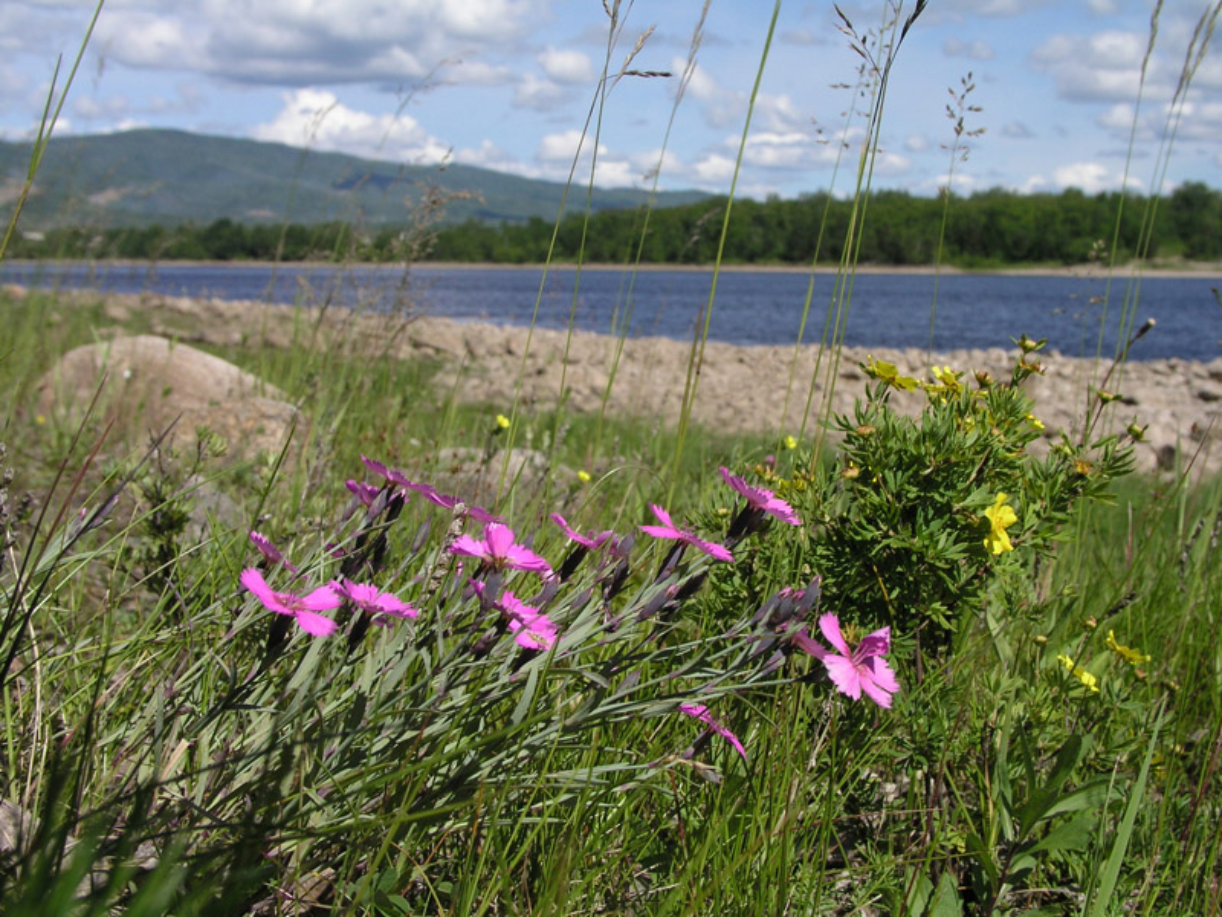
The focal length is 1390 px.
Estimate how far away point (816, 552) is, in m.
1.512
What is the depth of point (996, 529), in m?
1.421
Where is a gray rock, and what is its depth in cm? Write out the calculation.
Location: (170, 393)
Opposite edges: (51, 372), (304, 421)
Apparent size = sqrt((304 - 51)^2 + (421 - 372)^2) = 258 px
Physical size: about 50.0 cm
Depth = focal length * physical size / apparent size = 1390 * 50.0 / 258 = 269.4 cm
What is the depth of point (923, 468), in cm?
147.4
